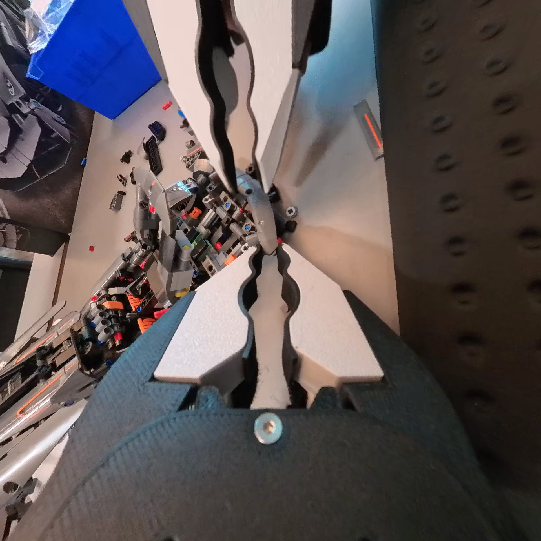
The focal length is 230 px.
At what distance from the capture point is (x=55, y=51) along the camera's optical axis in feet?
0.927

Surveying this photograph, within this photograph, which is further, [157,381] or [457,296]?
[457,296]

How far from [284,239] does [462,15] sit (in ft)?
0.503

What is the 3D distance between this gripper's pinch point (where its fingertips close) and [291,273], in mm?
50

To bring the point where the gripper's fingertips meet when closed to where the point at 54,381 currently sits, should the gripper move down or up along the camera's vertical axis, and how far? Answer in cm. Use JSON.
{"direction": "down", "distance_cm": 9.3}

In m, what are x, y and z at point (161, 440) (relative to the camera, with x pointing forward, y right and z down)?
(0.047, -0.023, 0.035)

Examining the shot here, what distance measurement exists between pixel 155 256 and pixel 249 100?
0.123 metres

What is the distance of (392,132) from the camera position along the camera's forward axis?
134 millimetres

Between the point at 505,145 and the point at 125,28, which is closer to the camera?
the point at 505,145

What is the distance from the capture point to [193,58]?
0.110 metres

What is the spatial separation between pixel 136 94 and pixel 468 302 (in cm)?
48.2

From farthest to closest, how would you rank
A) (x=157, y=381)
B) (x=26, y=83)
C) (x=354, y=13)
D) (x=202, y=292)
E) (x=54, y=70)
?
(x=26, y=83), (x=54, y=70), (x=354, y=13), (x=202, y=292), (x=157, y=381)

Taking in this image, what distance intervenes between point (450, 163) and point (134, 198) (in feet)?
1.116

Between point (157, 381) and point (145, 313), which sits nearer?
point (157, 381)

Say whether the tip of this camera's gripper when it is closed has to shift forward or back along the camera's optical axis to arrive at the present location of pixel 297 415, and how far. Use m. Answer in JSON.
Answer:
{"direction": "back", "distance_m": 0.100}

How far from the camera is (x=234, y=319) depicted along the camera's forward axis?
0.081m

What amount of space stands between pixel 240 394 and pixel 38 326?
0.187 metres

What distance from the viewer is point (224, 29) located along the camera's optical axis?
0.120 meters

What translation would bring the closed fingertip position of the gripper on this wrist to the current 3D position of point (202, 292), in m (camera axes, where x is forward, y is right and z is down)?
(-0.058, -0.028, 0.025)

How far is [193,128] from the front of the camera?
13.1cm

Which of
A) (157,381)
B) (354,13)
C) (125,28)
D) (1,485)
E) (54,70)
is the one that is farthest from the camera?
(54,70)

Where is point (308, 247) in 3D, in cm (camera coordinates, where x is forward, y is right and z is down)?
(16.5, 2.8, -1.7)

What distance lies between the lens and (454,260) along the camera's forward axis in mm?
104

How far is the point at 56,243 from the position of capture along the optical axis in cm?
40.4

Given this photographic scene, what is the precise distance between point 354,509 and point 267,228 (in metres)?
0.132

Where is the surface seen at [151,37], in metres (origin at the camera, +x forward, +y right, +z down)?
(0.109, -0.058, -0.112)

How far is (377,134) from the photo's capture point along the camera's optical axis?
15.1 cm
